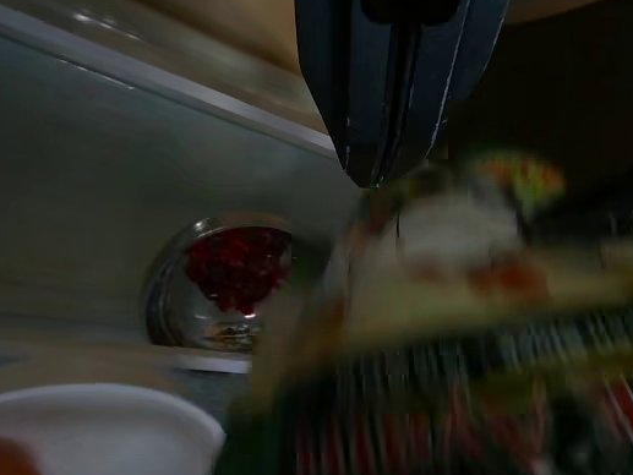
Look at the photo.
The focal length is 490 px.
the surface at (388,162)/the surface at (87,463) farther from lens - the surface at (87,463)
range to the surface at (458,87) - 7.7 centimeters
the surface at (429,121) depth estimate - 8.3 centimeters
